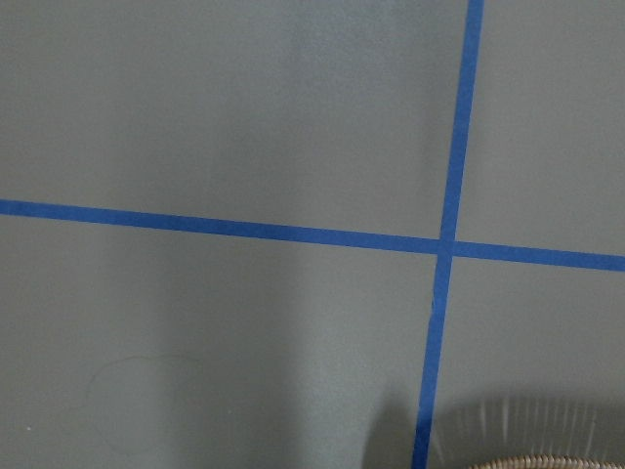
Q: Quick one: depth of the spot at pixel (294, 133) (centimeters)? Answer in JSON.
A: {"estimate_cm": 29.1}
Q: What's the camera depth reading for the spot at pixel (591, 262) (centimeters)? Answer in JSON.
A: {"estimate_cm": 29.0}
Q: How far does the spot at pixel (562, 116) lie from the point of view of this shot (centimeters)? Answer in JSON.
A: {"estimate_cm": 28.5}
